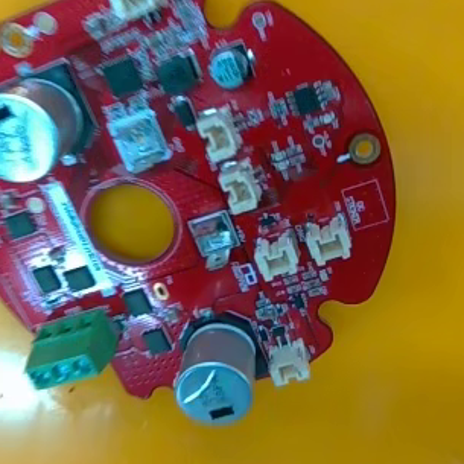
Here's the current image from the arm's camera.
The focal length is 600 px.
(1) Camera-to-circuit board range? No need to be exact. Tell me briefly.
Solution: Somewhere near 12 centimetres.
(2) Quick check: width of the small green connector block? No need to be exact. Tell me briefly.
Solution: Around 2 centimetres across.
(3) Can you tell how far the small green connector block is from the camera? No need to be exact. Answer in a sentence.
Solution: I'd say 12 centimetres.
